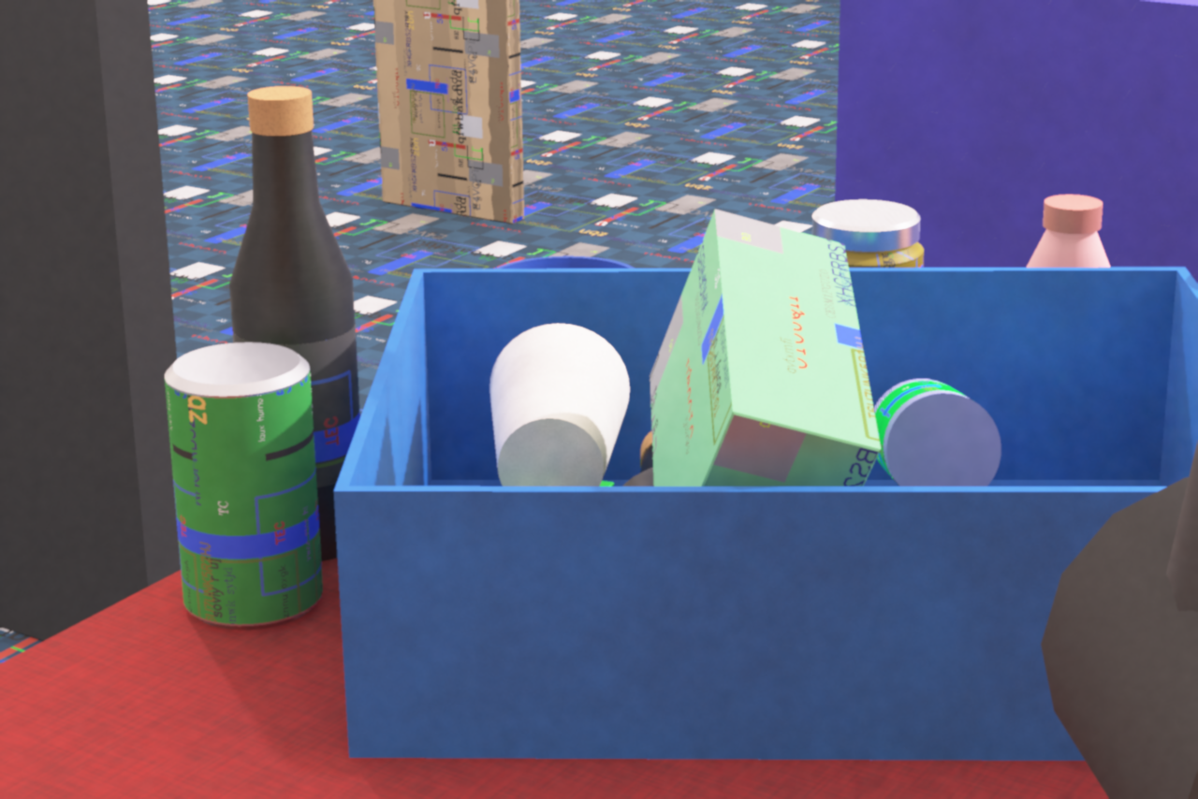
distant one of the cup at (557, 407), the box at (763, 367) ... the cup
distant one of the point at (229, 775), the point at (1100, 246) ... the point at (1100, 246)
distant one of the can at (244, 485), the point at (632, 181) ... the point at (632, 181)
